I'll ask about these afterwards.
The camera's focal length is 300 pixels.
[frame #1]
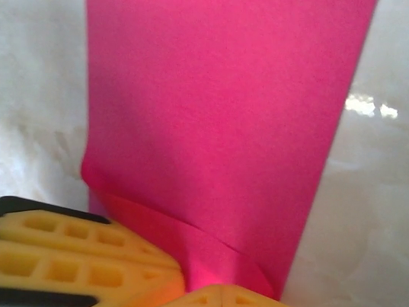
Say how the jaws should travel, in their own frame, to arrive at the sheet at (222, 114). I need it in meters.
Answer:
The fingertips need to go 0.001 m left, 0.054 m up and 0.017 m forward.
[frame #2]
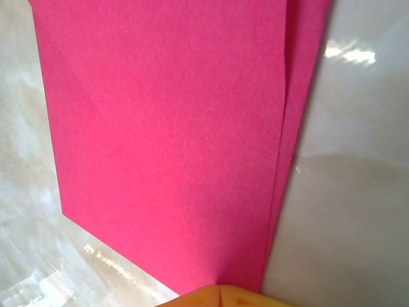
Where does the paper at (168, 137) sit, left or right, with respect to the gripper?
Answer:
Left, judging by the image.
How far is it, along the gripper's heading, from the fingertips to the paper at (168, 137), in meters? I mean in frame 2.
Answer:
About 0.009 m.
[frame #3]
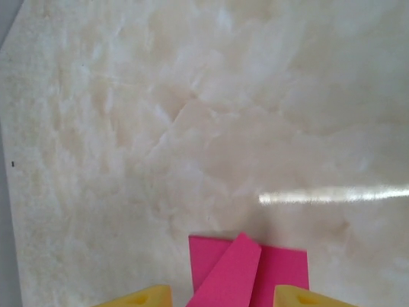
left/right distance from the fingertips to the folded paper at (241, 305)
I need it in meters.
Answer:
Roughly 0.012 m right.
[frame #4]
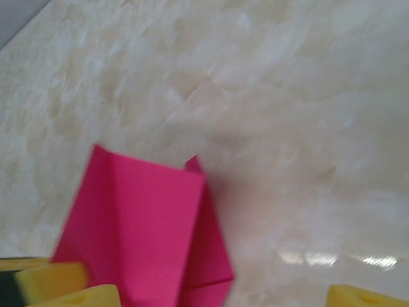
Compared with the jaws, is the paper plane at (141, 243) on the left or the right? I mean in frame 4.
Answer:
The paper plane at (141, 243)? left.
